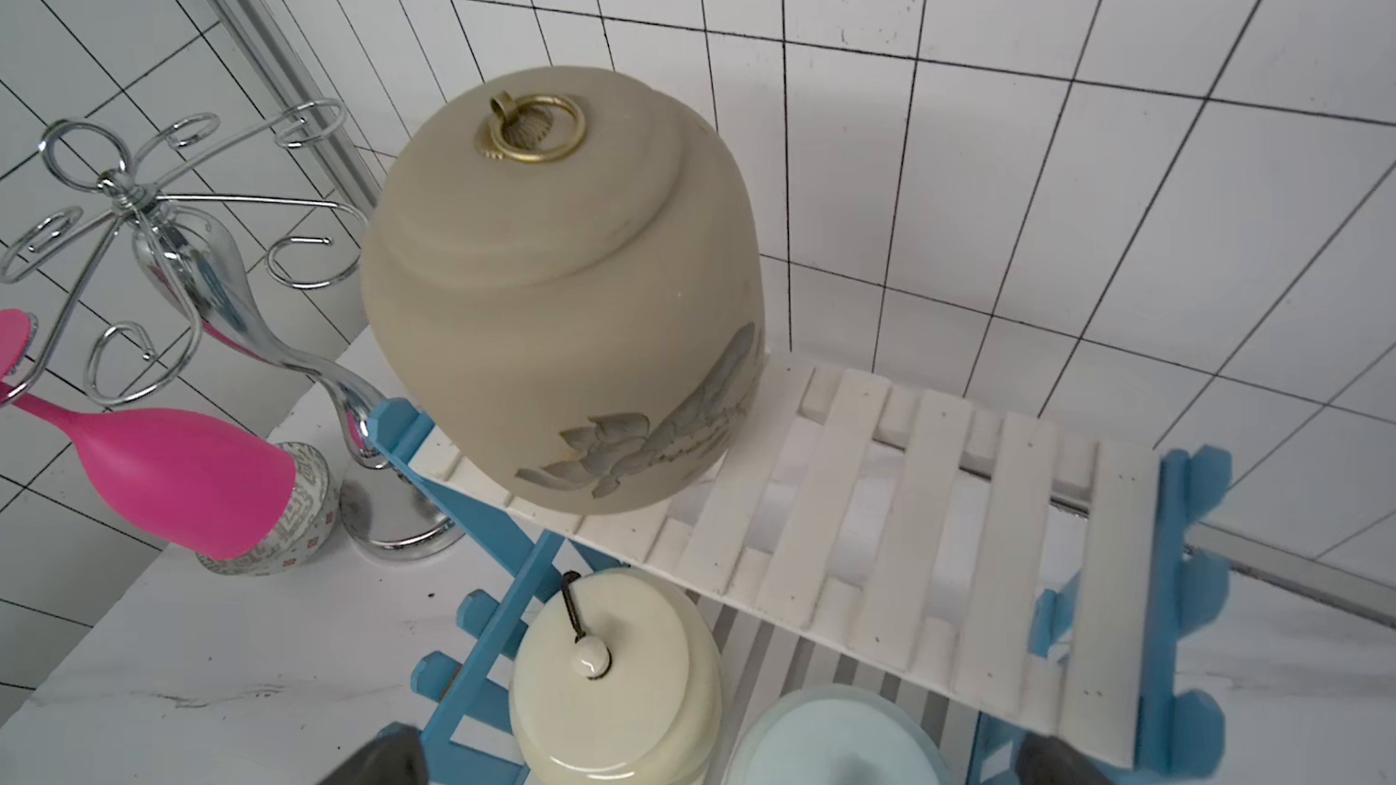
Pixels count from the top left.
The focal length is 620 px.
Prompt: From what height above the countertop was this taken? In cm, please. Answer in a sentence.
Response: The camera is 48.4 centimetres above the countertop.

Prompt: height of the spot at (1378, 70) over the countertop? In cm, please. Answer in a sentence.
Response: The spot at (1378, 70) is 31.6 centimetres above the countertop.

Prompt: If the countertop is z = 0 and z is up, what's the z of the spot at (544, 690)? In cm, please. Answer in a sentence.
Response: Relative to the countertop, the height of the spot at (544, 690) is 13.8 centimetres.

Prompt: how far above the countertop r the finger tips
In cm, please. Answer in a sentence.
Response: To bring its tips level with the countertop, the hand must descend 37.7 centimetres.

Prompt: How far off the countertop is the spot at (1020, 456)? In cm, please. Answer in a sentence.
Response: Measured up from the countertop, the spot at (1020, 456) is at 27.9 centimetres.

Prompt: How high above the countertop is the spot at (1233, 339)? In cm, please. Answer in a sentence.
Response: Relative to the countertop, the height of the spot at (1233, 339) is 16.8 centimetres.

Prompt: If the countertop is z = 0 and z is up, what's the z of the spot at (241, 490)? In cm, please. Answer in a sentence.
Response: The spot at (241, 490) is 15.3 centimetres above the countertop.

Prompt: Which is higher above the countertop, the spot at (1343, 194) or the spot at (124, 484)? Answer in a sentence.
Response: The one that's higher is the spot at (1343, 194).

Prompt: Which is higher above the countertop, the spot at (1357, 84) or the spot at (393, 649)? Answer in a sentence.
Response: Of the spot at (1357, 84) and the spot at (393, 649), the spot at (1357, 84) is higher.

